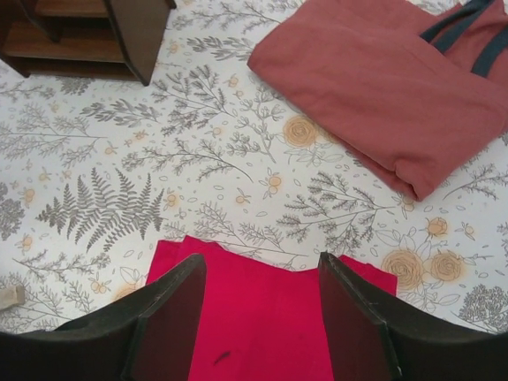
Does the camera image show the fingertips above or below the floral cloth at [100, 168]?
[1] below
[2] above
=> 1
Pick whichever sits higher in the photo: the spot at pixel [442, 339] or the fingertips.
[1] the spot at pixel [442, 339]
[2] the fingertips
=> 2
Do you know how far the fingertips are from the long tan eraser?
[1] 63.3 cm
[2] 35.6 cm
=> 2
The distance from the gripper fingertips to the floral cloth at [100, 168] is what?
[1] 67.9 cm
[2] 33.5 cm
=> 2
